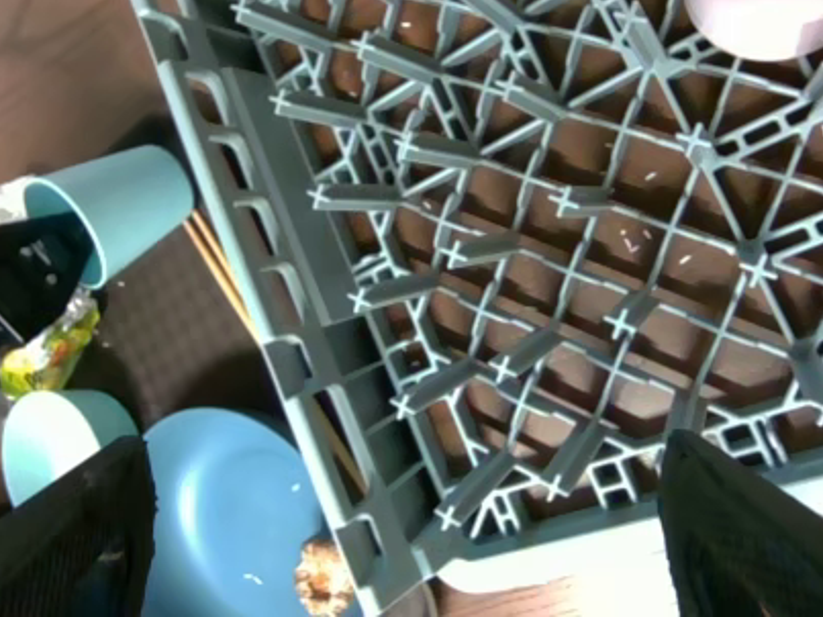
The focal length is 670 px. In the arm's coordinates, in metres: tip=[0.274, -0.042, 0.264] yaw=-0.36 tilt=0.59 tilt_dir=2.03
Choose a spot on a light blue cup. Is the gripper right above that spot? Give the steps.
Light blue cup: pixel (125, 191)
Spot straight below the gripper: (642, 300)
Gap right in the picture ≈ -0.295 m
Gap up in the picture ≈ 0.056 m
Picture right, in the arm's axes = (cos(yaw), sin(yaw)) = (cos(-0.36), sin(-0.36)) = (0.936, -0.352)
Picture up, in the arm's axes = (-sin(yaw), cos(yaw)) = (0.352, 0.936)
Move = gap right × picture right + gap up × picture up = -0.295 × (0.936, -0.352) + 0.056 × (0.352, 0.936) = (-0.256, 0.156) m
New position = tip + move = (0.274, -0.042) + (-0.256, 0.156) = (0.018, 0.114) m
Distance to move = √((-0.256)² + 0.156²) = 0.300 m
Lined up (within 0.02 m)? 0.300 ≥ 0.02, so no
